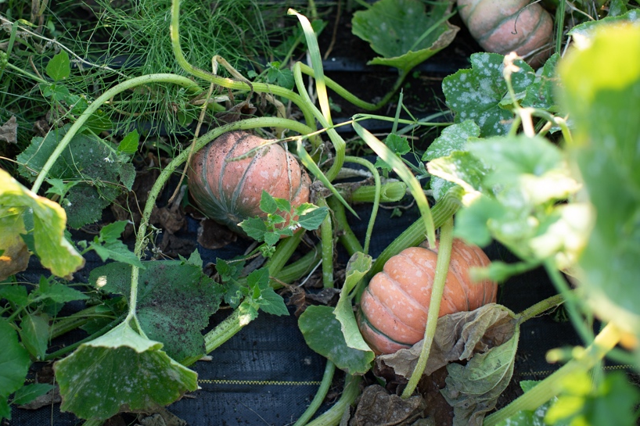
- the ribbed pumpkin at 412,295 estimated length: 7.6 in
